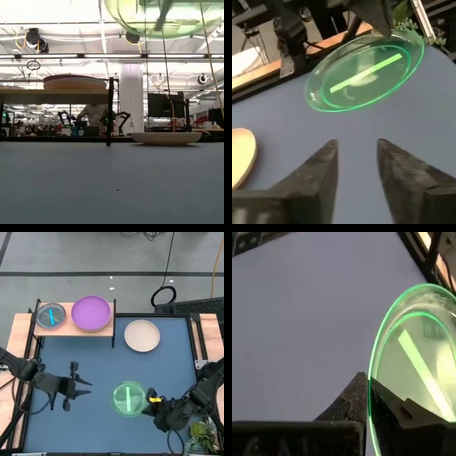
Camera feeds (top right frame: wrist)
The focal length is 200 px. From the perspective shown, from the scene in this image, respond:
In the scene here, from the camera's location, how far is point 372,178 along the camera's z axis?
0.35m

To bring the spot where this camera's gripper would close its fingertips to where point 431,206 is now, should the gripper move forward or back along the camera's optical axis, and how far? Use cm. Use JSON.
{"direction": "back", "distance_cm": 5.2}

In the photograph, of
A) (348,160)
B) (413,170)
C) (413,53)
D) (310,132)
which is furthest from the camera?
(310,132)

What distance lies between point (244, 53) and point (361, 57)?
1668 mm

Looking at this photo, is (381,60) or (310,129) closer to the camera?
(381,60)

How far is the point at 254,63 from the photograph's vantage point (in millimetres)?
1515

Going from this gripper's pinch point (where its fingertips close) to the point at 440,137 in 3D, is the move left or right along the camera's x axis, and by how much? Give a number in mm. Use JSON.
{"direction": "right", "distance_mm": 161}

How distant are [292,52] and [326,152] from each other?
0.59 meters

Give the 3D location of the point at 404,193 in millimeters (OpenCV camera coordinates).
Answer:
(23, 31, 75)

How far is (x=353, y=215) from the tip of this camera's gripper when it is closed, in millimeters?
252

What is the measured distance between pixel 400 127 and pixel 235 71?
1464 millimetres

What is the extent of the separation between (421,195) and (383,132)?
0.35 meters

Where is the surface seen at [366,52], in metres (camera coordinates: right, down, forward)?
(0.034, -0.088, 0.300)

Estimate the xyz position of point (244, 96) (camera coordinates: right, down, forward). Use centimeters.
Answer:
(-33.8, -5.1, 67.7)

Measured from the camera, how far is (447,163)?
32.2 centimetres

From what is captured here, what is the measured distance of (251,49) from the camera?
169.5 centimetres

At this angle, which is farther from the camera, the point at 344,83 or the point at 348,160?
the point at 348,160

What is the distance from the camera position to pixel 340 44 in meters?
0.64

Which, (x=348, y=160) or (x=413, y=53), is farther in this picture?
(x=348, y=160)

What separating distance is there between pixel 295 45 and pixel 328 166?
59.7cm

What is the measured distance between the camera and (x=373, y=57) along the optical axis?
287mm

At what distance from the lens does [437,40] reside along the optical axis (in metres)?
0.54

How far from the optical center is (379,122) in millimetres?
424

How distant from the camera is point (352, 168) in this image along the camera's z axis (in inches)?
14.70

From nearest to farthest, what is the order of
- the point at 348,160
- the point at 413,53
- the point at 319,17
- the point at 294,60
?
the point at 413,53 → the point at 348,160 → the point at 294,60 → the point at 319,17

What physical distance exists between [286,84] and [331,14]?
44.6 centimetres

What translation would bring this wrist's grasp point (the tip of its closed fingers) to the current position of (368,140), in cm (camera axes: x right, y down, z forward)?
(3.8, 3.6, 29.3)
